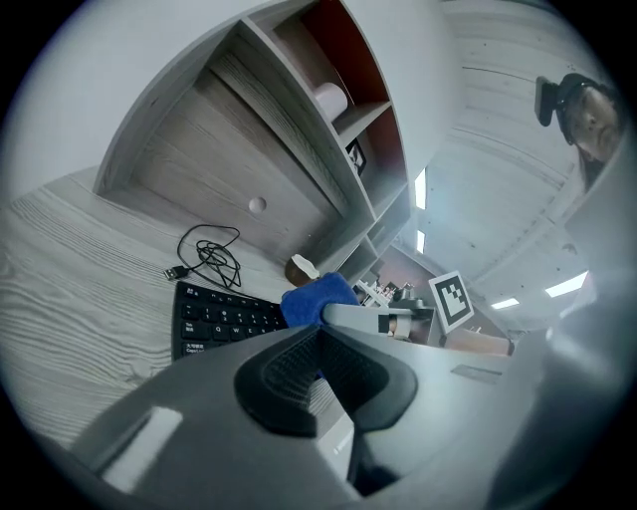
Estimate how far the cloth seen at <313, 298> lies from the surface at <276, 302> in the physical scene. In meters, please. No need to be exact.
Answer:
0.14
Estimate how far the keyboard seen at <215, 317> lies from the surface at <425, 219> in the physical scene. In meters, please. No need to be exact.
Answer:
4.20
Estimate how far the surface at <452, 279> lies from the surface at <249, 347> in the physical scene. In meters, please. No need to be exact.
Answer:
0.22
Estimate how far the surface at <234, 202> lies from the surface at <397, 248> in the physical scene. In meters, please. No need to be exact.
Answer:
5.97
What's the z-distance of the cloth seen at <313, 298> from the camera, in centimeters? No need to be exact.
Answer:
18
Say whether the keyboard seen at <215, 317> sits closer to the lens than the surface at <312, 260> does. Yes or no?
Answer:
yes
